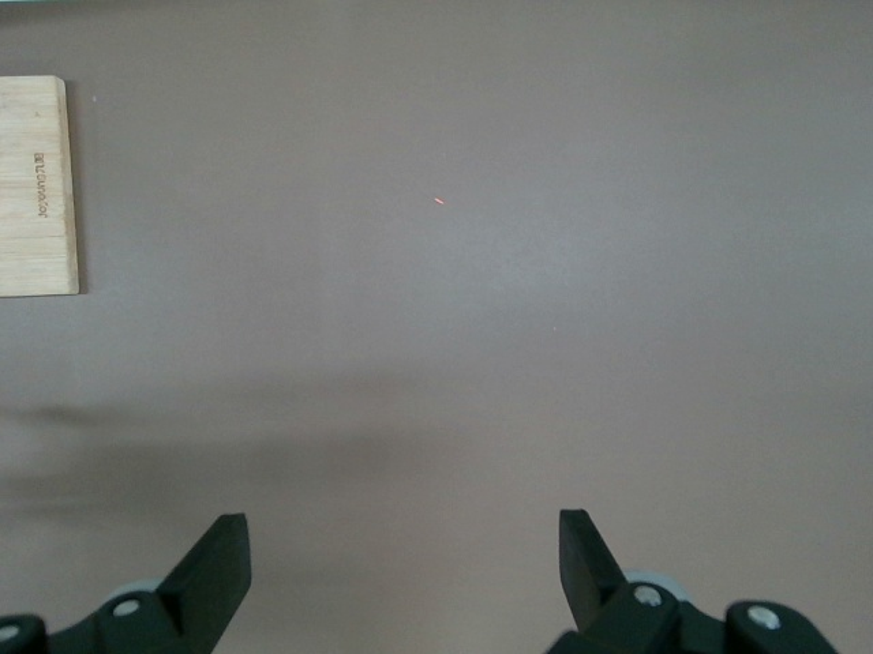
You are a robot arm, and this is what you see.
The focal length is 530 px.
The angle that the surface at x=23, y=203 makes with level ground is 3°.
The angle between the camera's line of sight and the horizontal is 88°.
